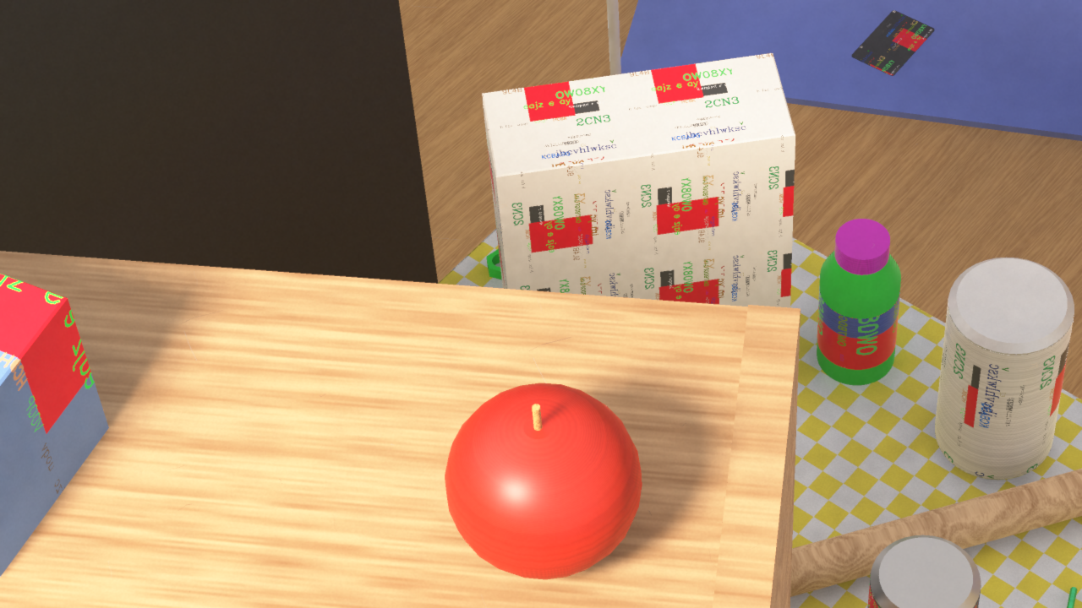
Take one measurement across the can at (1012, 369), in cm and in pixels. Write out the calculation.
Actual size ≈ 6.5 cm
Endpoints: (941, 358), (1062, 378)
Size in pixels = √((1062 − 941)² + (378 − 358)²) = 123 px
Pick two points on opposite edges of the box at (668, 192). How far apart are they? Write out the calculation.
Actual size ≈ 15.8 cm
Endpoints: (494, 211), (794, 179)
Size in pixels = √((794 − 494)² + (211 − 179)²) = 302 px
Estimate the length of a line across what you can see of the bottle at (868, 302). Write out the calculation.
Actual size ≈ 4.4 cm
Endpoints: (819, 299), (898, 304)
Size in pixels = √((898 − 819)² + (304 − 299)²) = 79 px
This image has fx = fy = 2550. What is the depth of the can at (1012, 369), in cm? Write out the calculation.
Distance = focal length × actual size ÷ size in pixels = 2550 × 6.5 ÷ 123 = 134.8 cm
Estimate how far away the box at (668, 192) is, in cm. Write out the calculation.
Distance = focal length × actual size ÷ size in pixels = 2550 × 15.8 ÷ 302 = 133.4 cm
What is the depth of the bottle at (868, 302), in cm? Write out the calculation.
Distance = focal length × actual size ÷ size in pixels = 2550 × 4.4 ÷ 79 = 142.0 cm
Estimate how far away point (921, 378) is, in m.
1.468
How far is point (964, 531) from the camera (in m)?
1.375
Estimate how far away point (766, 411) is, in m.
0.833
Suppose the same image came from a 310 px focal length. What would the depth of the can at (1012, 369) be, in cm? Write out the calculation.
Distance = focal length × actual size ÷ size in pixels = 310 × 6.5 ÷ 123 = 16.4 cm
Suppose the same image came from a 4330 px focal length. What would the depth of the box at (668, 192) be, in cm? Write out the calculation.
Distance = focal length × actual size ÷ size in pixels = 4330 × 15.8 ÷ 302 = 226.5 cm
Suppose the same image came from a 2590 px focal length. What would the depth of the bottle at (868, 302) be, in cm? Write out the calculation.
Distance = focal length × actual size ÷ size in pixels = 2590 × 4.4 ÷ 79 = 144.3 cm
